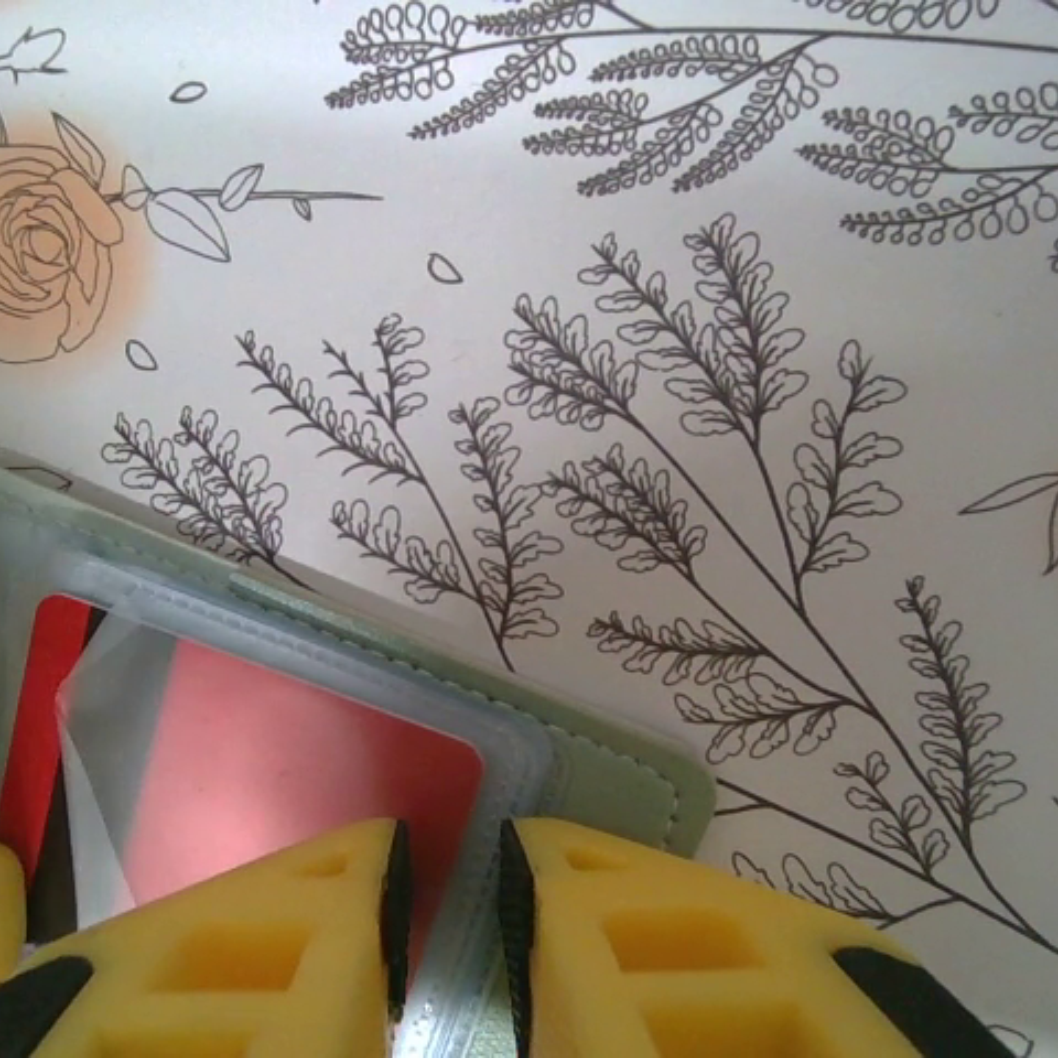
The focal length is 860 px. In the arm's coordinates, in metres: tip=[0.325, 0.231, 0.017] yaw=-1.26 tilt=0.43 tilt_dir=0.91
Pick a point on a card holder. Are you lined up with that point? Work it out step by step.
Card holder: at (556, 754)
Where the gripper would land: (458, 856)
Gap right in the image: about 0.011 m
Gap up in the image: about 0.011 m
Image right, in the arm's axes = (cos(yaw), sin(yaw)) = (cos(-1.26), sin(-1.26)) = (0.306, -0.952)
Image up, in the arm's axes = (-sin(yaw), cos(yaw)) = (0.952, 0.306)
Move = gap right * image right + gap up * image up = 0.011 * (0.306, -0.952) + 0.011 * (0.952, 0.306) = (0.014, -0.007) m
Target = tip + move = (0.325, 0.231) + (0.014, -0.007) = (0.339, 0.224) m
Length of the move = sqrt(0.014^2 + (-0.007)^2) = 0.016 m
Lined up (within 0.02 m)? 0.016 < 0.02, so yes
